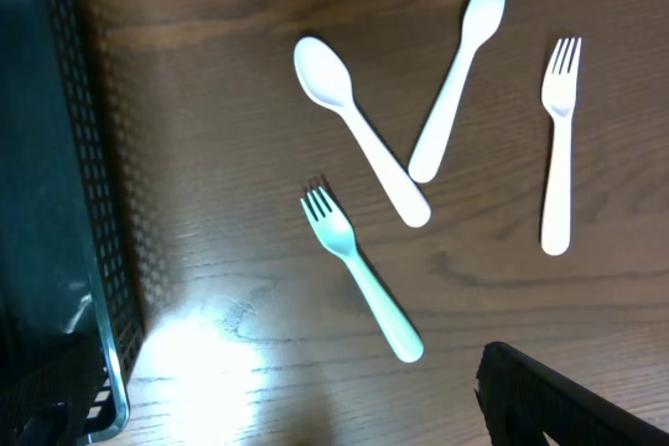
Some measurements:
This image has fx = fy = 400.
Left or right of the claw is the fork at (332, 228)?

right

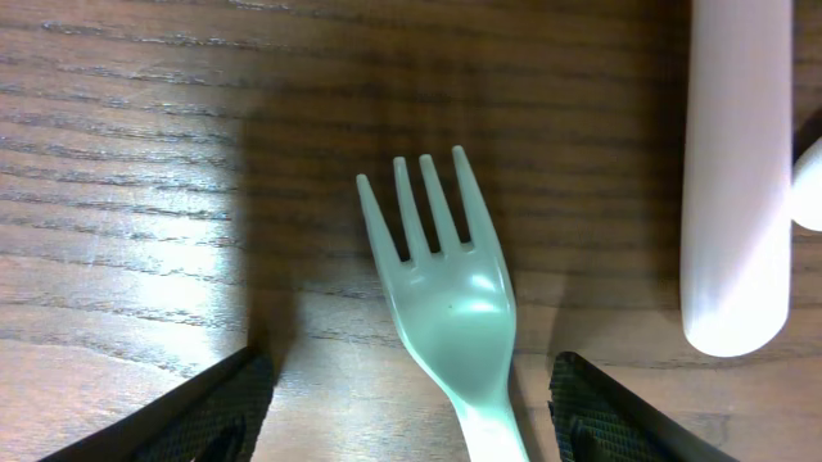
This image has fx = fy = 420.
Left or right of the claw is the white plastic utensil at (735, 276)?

right

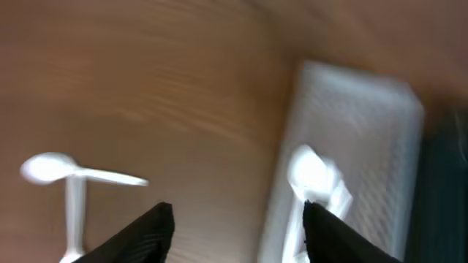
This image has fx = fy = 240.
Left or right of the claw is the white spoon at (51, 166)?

left

